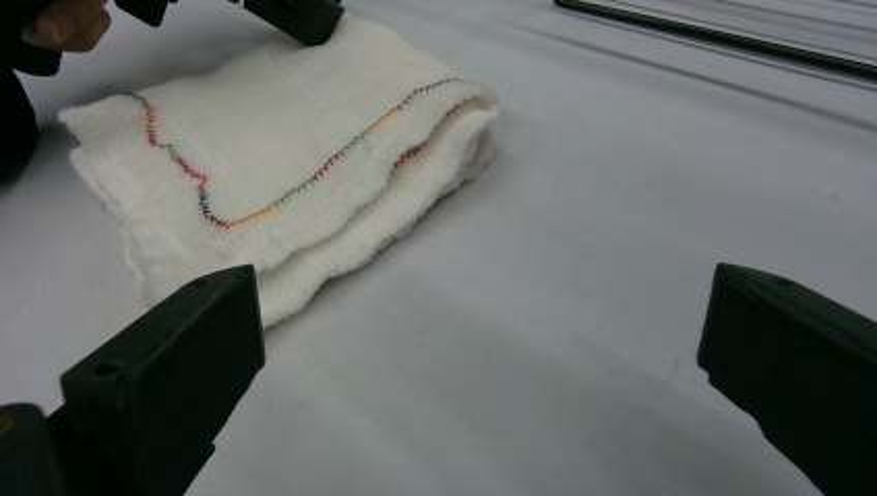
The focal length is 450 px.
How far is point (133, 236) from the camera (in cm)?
16.3
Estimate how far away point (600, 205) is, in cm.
15.6
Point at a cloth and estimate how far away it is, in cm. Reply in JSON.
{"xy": [271, 164], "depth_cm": 17.1}
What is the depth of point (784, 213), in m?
0.143
